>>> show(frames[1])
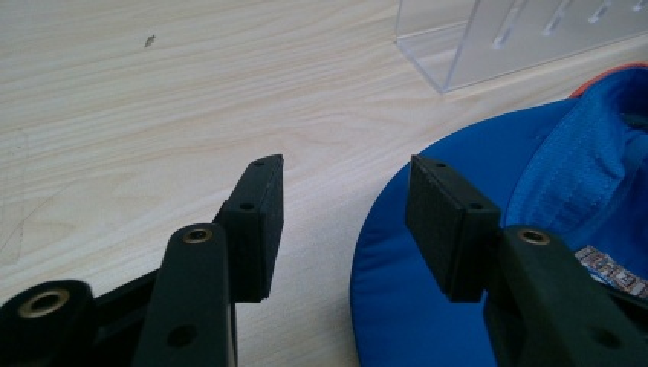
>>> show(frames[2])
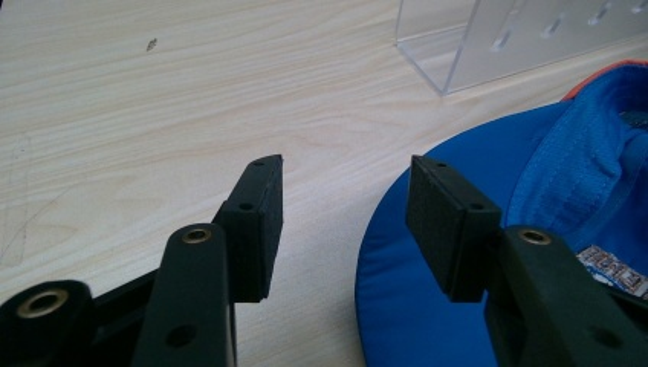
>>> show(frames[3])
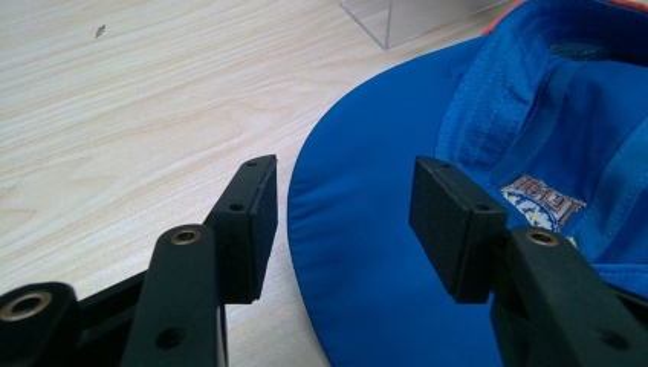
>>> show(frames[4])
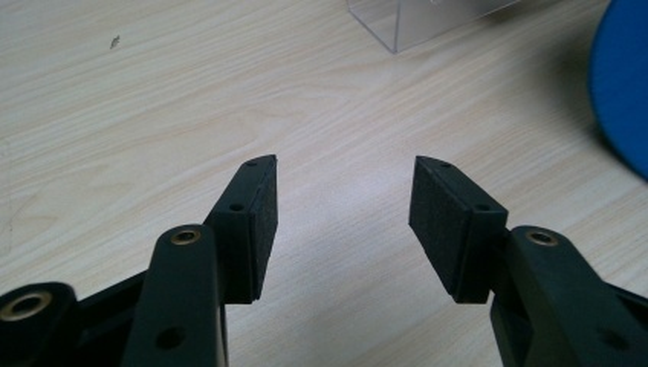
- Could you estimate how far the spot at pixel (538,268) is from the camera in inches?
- It's 2.4 inches away.
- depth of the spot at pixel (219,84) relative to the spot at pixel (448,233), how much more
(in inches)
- Around 5.4 inches, I think.
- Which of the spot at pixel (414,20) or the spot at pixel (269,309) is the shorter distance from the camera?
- The spot at pixel (269,309).
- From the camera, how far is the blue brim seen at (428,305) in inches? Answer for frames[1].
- I'd say 5.1 inches.
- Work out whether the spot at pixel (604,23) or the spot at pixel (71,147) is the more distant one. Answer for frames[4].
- the spot at pixel (71,147)
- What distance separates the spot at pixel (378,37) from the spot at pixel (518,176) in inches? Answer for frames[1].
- About 6.3 inches.
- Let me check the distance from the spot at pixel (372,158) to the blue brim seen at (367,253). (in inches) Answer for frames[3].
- About 1.6 inches apart.
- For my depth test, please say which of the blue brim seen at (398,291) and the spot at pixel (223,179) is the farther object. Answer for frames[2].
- Probably the spot at pixel (223,179).
